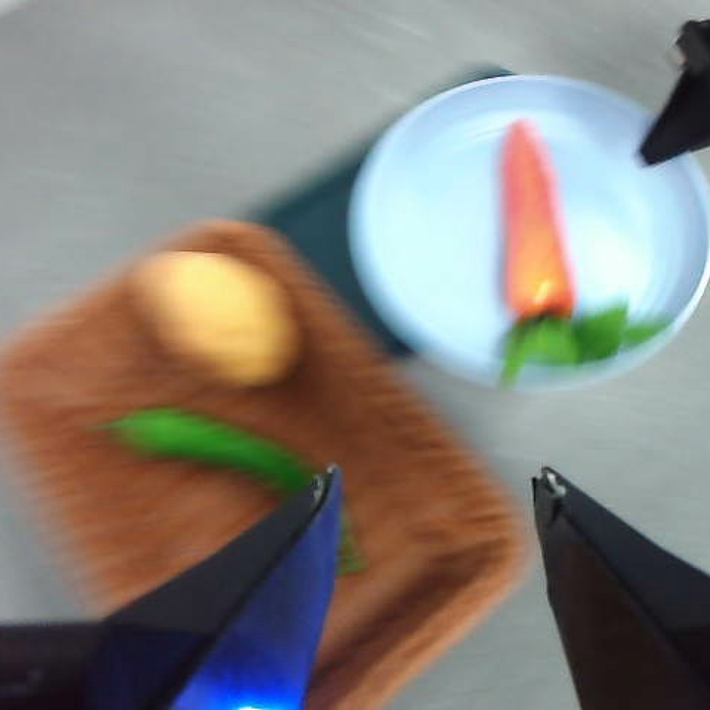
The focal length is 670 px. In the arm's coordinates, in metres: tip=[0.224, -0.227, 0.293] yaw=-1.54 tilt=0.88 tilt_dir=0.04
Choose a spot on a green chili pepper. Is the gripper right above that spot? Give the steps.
Green chili pepper: at (167, 432)
Spot straight below the gripper: (450, 641)
Offset right in the picture ~ -0.166 m
Offset up in the picture ~ 0.118 m
Picture right, in the arm's axes = (cos(yaw), sin(yaw)) = (cos(-1.54), sin(-1.54)) = (0.031, -1.000)
Picture up, in the arm's axes = (-sin(yaw), cos(yaw)) = (1.000, 0.031)
Move = offset right * picture right + offset up * picture up = -0.166 * (0.031, -1.000) + 0.118 * (1.000, 0.031) = (0.113, 0.170) m
Target = tip + move = (0.224, -0.227) + (0.113, 0.170) = (0.337, -0.057) m
Distance to move = sqrt(0.113**2 + 0.170**2) = 0.204 m
Lined up (within 0.02 m)? 0.204 >= 0.02, so no
